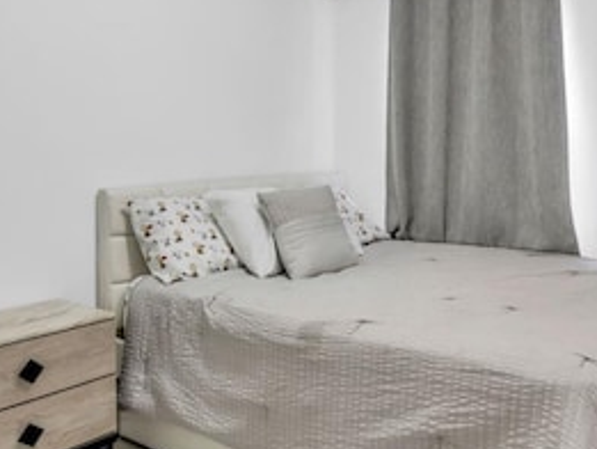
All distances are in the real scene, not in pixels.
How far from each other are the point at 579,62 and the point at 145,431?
249cm

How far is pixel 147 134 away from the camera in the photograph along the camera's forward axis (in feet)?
10.3

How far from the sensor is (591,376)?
154 cm

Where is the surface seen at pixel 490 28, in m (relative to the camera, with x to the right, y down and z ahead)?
(0.97, -0.99, 3.13)

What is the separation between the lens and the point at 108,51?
9.73 ft

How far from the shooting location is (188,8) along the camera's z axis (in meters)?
3.24

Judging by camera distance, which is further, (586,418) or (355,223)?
(355,223)

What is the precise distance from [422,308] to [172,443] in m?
1.14

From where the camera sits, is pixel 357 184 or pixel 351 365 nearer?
pixel 351 365

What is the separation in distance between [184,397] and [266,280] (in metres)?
0.51

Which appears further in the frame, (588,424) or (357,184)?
(357,184)

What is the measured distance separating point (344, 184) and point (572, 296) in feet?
6.33

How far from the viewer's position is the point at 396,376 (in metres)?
1.86

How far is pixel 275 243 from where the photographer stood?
2.87 metres

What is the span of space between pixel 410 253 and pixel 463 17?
1263 mm

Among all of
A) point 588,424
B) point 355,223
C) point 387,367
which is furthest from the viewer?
point 355,223

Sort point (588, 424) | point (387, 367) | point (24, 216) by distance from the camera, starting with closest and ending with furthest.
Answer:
point (588, 424) < point (387, 367) < point (24, 216)

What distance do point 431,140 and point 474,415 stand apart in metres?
1.99

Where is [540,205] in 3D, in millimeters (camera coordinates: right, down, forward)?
(1174, -93, 3023)

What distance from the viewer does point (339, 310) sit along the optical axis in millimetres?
2213

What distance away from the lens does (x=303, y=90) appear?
3.86m

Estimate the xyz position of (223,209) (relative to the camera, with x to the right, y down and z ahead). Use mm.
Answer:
(-301, -76, 2966)

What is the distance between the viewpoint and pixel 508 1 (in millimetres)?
3089
